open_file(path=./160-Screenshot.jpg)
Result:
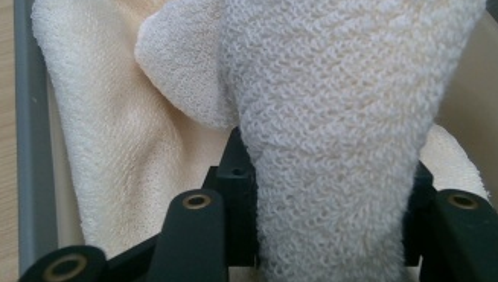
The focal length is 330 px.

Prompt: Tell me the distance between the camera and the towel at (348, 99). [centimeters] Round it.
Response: ~7 centimeters

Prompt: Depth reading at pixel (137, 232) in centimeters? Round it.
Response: ~12 centimeters

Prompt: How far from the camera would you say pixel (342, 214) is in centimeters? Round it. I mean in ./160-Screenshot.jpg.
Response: ~7 centimeters

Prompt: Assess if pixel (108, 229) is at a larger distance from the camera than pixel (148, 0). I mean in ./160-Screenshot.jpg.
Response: no

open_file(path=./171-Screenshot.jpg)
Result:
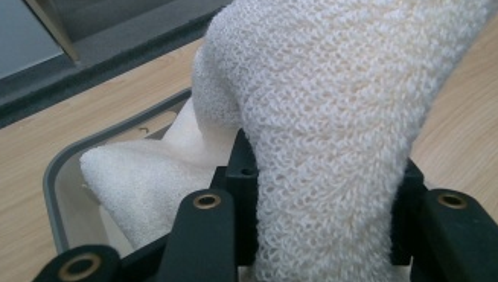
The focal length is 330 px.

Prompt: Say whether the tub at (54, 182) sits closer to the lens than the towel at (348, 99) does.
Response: no

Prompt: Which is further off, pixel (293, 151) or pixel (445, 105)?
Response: pixel (445, 105)

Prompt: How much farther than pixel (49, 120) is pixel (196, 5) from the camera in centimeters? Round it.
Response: ~110 centimeters

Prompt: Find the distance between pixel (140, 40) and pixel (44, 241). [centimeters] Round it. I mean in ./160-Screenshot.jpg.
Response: ~8 centimeters

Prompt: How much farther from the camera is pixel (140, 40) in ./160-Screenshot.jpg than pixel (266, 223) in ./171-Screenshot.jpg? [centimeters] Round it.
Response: 7 centimeters

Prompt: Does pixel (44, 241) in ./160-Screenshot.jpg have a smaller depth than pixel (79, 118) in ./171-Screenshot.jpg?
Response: yes

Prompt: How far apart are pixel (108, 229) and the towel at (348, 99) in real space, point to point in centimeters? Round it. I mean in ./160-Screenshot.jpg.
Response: ~9 centimeters

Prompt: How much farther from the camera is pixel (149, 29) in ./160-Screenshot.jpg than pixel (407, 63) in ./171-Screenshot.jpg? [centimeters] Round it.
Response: 7 centimeters

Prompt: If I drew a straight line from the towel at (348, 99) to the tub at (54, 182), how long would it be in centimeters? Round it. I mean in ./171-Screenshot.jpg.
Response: ~34 centimeters

